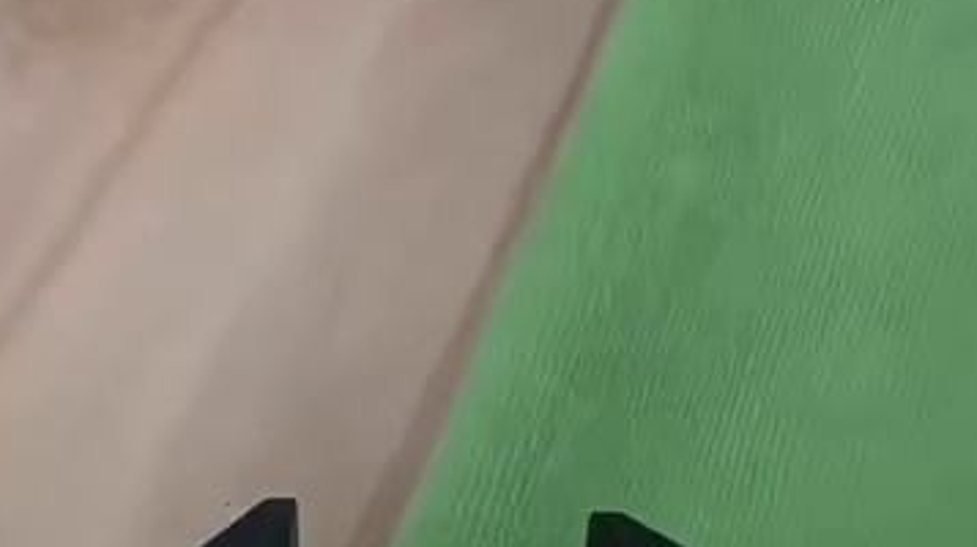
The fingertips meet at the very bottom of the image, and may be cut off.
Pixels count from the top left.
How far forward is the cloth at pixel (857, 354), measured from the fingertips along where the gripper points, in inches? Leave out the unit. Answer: 1.8
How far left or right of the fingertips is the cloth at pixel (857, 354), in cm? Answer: 7.3 to the right
